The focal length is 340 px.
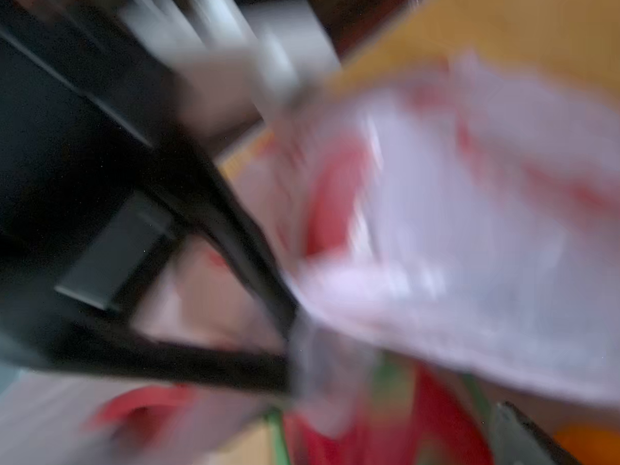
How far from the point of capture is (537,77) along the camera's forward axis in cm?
27.4

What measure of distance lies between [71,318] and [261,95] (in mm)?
91

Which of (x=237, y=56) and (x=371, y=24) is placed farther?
(x=371, y=24)

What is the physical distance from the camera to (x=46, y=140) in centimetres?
6.6

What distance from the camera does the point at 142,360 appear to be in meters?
0.09

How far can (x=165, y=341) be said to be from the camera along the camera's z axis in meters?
0.09

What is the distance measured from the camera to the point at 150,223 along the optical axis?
9.1cm

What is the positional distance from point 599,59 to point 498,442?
0.31 meters

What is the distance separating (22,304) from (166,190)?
0.126 feet

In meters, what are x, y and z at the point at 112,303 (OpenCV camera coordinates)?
(-0.050, 0.017, 0.088)

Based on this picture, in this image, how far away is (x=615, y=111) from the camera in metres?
0.24

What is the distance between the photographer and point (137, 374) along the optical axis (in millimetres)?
89

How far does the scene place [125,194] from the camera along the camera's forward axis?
86mm

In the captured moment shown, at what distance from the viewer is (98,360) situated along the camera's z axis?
8.5cm

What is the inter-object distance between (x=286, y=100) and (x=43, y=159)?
0.09 m

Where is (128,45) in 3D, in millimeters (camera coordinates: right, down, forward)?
(-39, -38, 74)

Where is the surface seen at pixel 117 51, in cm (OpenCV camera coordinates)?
(-4.0, -3.6, 7.3)

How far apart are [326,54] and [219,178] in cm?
6.4

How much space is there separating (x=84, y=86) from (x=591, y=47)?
363mm
